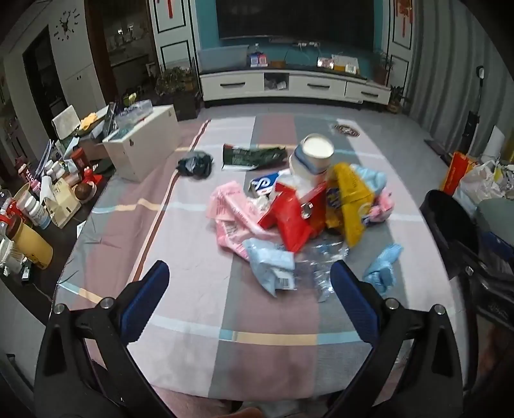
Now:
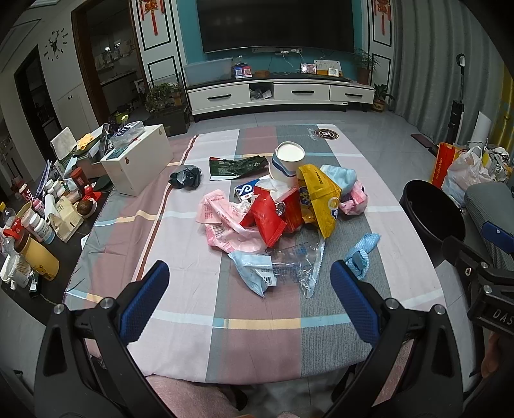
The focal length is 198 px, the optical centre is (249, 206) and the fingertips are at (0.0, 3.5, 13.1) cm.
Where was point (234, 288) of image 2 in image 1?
[246, 297]
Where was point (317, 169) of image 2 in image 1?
[352, 169]
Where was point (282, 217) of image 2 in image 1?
[307, 220]
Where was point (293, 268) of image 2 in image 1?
[312, 279]
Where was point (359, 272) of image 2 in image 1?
[383, 288]
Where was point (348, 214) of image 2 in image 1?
[372, 221]
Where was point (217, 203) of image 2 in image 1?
[232, 198]
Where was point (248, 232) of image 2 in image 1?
[267, 234]
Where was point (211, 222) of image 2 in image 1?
[223, 219]
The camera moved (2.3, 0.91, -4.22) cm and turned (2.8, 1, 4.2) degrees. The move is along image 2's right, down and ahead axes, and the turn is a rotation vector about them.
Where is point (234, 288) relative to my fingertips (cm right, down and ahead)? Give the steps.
In image 1: (246, 297)
Lens distortion: too large to triangulate
Estimated depth ≈ 28.0 cm
Right of the camera ≈ -2.2 cm
Down from the camera ≈ 12.2 cm
Offset = (right, down, depth) - fingertips = (-2.2, 12.2, 28.0) - (0.0, 3.5, 13.1) = (-2.2, 8.7, 14.9) cm
Between the fingers? no
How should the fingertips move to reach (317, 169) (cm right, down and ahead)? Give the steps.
In image 1: (352, 169)
Lens distortion: too large to triangulate
Estimated depth ≈ 26.3 cm
Right of the camera ≈ 9.6 cm
Down from the camera ≈ -5.2 cm
Offset = (right, down, depth) - fingertips = (9.6, -5.2, 26.3) - (0.0, 3.5, 13.1) = (9.6, -8.7, 13.2) cm
Between the fingers? no
